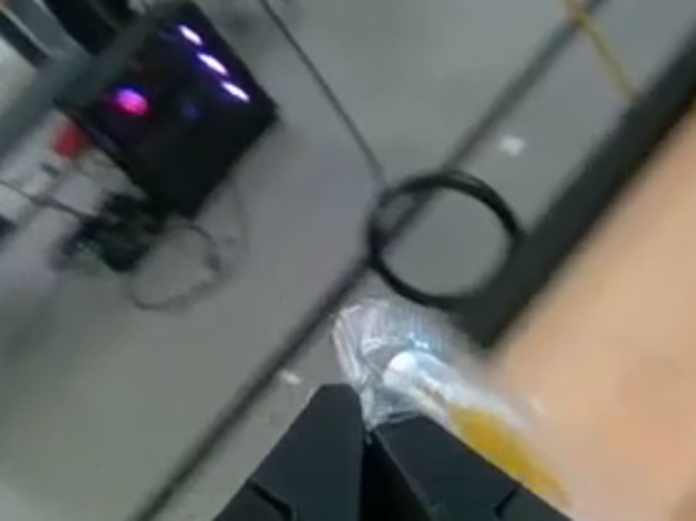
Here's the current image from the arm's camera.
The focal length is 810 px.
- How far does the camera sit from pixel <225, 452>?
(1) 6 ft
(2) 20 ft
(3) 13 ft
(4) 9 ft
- (1)
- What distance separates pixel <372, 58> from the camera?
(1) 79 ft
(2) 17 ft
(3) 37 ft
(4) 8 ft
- (4)
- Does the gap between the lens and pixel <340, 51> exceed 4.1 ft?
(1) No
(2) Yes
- (2)
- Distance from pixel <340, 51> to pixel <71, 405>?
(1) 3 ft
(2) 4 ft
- (2)
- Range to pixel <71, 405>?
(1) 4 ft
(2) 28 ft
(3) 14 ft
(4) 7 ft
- (4)
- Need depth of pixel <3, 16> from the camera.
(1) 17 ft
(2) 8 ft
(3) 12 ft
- (2)
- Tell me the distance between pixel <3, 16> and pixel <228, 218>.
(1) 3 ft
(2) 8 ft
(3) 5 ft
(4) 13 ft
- (1)
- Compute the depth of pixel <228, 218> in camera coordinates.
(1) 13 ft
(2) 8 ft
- (2)
